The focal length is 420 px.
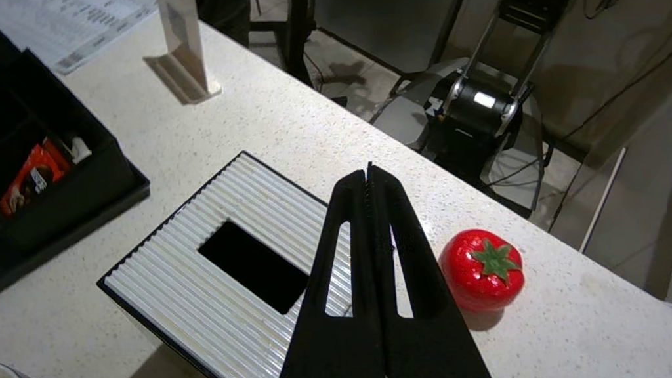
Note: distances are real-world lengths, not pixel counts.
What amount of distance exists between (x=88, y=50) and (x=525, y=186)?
1128 mm

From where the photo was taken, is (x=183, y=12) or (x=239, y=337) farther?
(x=183, y=12)

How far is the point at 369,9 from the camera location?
5.187 feet

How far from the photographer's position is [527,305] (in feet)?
1.39

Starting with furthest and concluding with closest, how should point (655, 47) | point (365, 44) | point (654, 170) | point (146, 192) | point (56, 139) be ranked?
point (365, 44) → point (655, 47) → point (654, 170) → point (146, 192) → point (56, 139)

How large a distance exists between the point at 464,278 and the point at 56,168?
38.7cm

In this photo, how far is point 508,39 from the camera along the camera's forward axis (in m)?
1.36

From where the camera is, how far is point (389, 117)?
136.2 centimetres

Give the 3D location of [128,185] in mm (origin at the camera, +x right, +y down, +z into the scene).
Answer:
(-210, -4, 424)

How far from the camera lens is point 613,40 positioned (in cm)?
121.3

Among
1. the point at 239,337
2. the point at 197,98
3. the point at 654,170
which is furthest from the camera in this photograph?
the point at 654,170

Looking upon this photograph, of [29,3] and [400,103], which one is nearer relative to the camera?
[29,3]

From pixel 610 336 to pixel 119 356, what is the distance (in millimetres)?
463

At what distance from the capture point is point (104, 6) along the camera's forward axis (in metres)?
0.61

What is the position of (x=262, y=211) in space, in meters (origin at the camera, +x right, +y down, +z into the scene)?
(-0.049, 0.015, 0.282)

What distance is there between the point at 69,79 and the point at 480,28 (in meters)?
1.26

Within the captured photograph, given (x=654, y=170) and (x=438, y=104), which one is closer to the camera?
(x=654, y=170)

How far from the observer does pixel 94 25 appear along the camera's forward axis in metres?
0.59

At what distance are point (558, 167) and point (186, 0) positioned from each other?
143.7 cm

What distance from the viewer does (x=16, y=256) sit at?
0.39 metres

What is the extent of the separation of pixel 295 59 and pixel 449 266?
4.205 feet

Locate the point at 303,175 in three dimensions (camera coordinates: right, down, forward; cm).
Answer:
(-3.7, -1.5, 48.8)

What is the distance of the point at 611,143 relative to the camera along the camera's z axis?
1.28 metres
